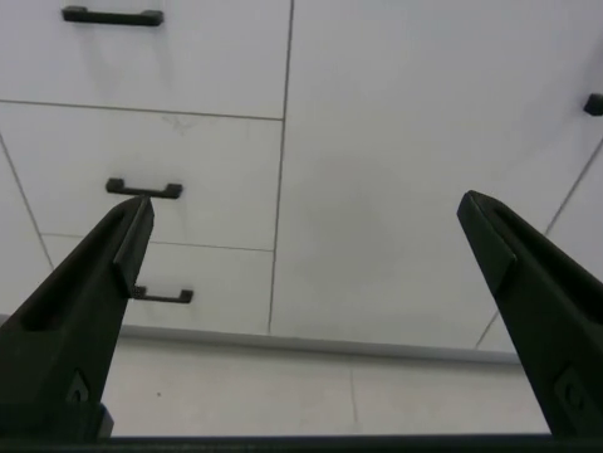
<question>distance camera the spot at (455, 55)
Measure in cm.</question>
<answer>Roughly 45.9 cm.</answer>
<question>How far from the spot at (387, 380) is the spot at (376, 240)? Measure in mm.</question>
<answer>Somewhere around 351 mm.</answer>
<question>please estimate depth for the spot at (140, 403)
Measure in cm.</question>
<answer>I'd estimate 73.5 cm.</answer>
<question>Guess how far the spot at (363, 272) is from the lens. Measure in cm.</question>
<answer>That's 65.7 cm.</answer>
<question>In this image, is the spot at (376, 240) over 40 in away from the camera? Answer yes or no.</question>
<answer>no</answer>
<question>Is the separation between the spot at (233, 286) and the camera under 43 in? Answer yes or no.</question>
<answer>yes</answer>
